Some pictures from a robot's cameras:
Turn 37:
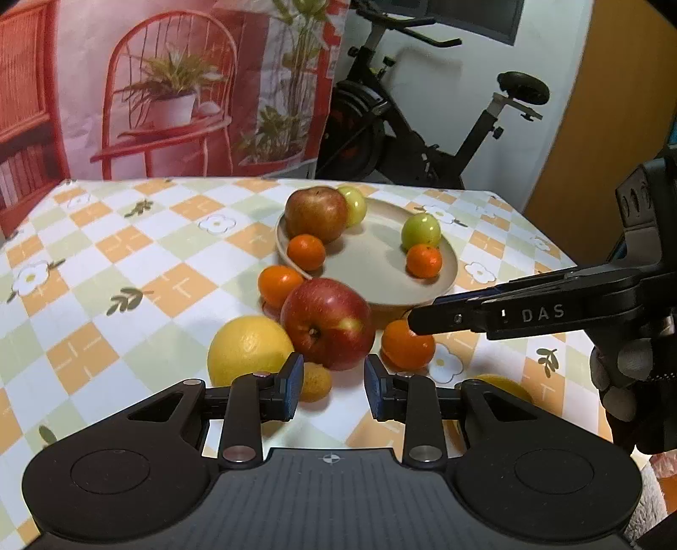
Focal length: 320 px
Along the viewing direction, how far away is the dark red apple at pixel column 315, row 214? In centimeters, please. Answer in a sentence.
The dark red apple at pixel column 315, row 214 has a depth from the camera of 30.3 cm.
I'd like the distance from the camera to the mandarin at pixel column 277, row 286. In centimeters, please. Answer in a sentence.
The mandarin at pixel column 277, row 286 is at a depth of 25.2 cm.
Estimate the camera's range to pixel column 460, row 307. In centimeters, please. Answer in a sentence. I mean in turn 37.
The camera depth at pixel column 460, row 307 is 17.0 cm.
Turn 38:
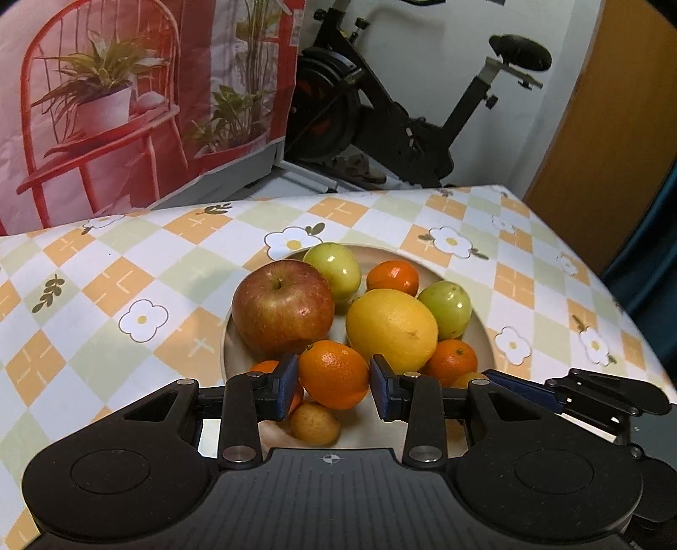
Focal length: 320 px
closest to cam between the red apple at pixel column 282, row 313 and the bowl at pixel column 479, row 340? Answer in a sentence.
The red apple at pixel column 282, row 313 and the bowl at pixel column 479, row 340 differ in depth, and the closer of them is the red apple.
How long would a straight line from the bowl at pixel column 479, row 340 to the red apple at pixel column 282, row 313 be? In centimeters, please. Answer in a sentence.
Between the bowl at pixel column 479, row 340 and the red apple at pixel column 282, row 313, the distance is 15.6 cm.
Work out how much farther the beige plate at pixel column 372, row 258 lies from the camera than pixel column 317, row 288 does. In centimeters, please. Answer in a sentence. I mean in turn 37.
How much farther the beige plate at pixel column 372, row 258 is than pixel column 317, row 288 from the camera: 12.8 cm.
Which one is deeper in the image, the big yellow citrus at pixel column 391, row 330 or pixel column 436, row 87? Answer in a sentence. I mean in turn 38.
From the camera's viewpoint, the farther of pixel column 436, row 87 and the big yellow citrus at pixel column 391, row 330 is pixel column 436, row 87.
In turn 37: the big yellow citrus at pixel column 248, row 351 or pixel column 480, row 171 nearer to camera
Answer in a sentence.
Of the big yellow citrus at pixel column 248, row 351 and pixel column 480, row 171, the lower depth value goes to the big yellow citrus at pixel column 248, row 351.
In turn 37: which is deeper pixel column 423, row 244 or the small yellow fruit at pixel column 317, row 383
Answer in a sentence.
Out of pixel column 423, row 244 and the small yellow fruit at pixel column 317, row 383, the one further from the camera is pixel column 423, row 244.
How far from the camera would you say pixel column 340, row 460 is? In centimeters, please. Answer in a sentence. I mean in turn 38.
Along the camera's viewing axis, pixel column 340, row 460 is 6.1 cm out.
